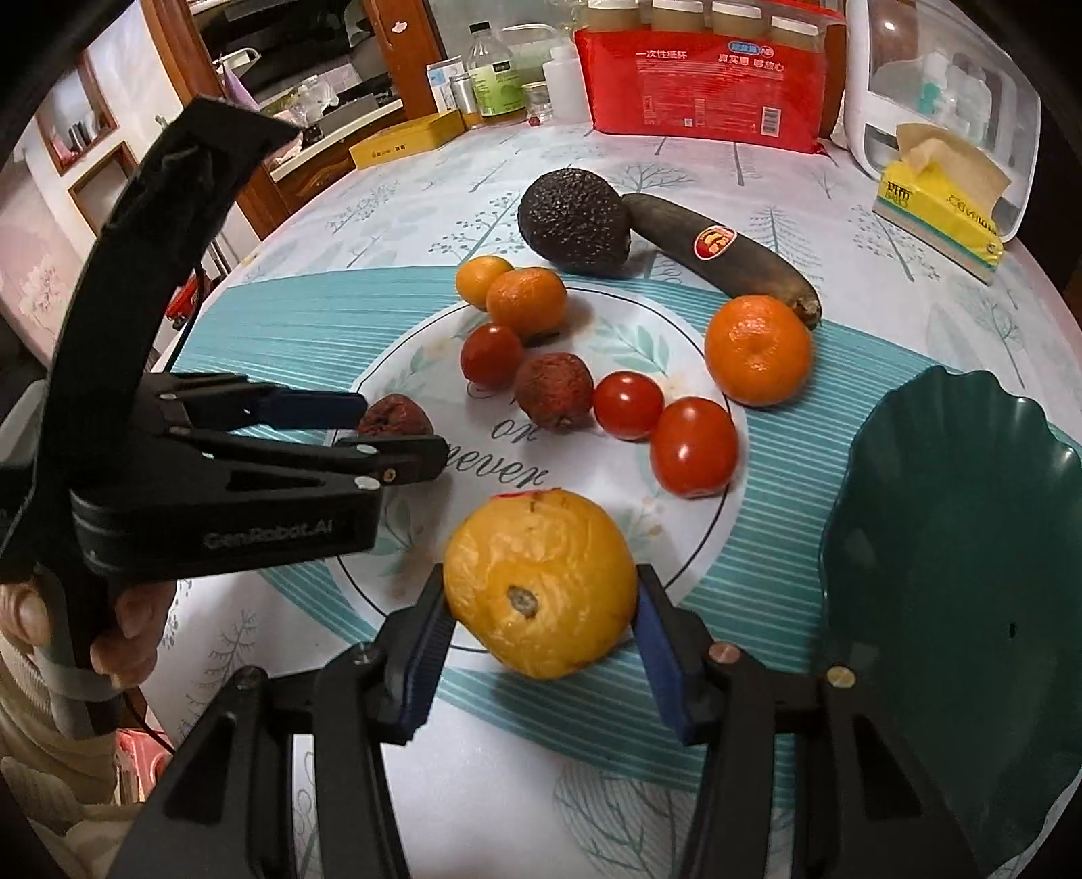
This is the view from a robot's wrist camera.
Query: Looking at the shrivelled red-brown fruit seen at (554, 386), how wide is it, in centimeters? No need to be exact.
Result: 3 centimeters.
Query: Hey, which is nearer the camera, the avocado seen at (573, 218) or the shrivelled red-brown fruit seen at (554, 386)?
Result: The shrivelled red-brown fruit.
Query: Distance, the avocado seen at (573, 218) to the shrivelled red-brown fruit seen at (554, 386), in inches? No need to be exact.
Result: 4 inches.
